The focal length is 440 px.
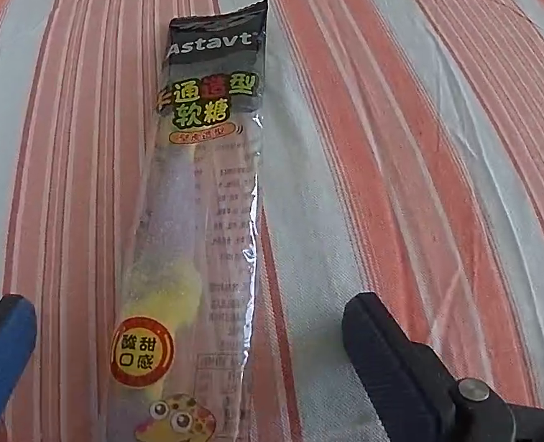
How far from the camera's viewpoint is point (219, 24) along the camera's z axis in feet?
0.548

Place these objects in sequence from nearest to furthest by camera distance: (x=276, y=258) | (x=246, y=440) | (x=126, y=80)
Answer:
(x=246, y=440) → (x=276, y=258) → (x=126, y=80)

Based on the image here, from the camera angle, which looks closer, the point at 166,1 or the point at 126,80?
the point at 126,80

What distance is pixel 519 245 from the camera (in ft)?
0.474

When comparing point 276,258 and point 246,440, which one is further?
point 276,258

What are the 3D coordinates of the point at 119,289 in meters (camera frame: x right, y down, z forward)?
(-0.044, 0.021, 0.123)

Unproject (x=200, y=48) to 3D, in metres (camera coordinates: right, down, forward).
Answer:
(-0.026, -0.066, 0.160)

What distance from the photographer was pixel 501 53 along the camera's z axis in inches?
7.76

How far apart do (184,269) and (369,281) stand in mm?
56

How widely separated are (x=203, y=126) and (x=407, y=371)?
0.316 feet

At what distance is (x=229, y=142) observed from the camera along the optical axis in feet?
0.450

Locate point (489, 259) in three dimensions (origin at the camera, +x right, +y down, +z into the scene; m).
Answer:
(0.076, 0.014, 0.141)

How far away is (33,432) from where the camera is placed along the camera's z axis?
0.326ft

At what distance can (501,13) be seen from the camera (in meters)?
0.218

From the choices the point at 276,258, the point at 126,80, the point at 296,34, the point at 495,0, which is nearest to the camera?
the point at 276,258

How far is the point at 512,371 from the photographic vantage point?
0.123 meters

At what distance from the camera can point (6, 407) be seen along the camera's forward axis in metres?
0.101

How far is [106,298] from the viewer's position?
0.121 m

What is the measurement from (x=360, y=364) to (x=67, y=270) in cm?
8.8

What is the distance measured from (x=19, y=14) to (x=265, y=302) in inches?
7.22

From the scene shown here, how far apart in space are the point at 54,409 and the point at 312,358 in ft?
0.238

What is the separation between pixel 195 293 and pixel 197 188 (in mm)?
33

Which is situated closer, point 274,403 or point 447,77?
point 274,403
